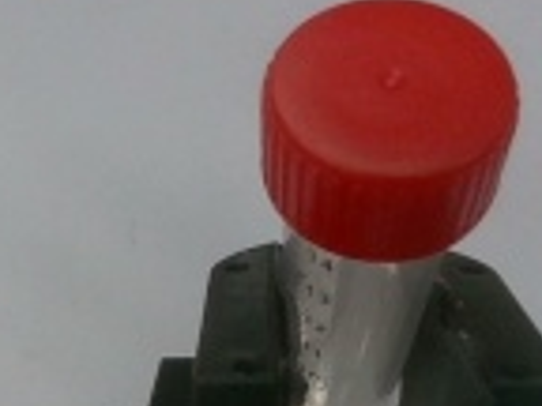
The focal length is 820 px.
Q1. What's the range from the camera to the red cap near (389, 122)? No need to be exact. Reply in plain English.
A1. From the lens, the red cap near (389, 122) is about 0.05 metres away.

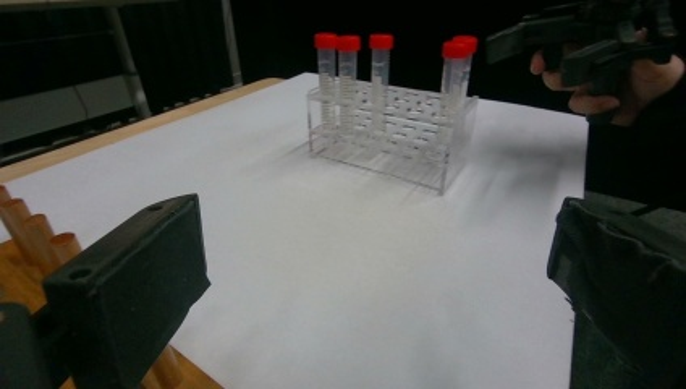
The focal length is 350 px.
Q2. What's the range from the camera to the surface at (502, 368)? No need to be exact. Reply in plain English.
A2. From the lens, the surface at (502, 368) is about 0.18 metres away.

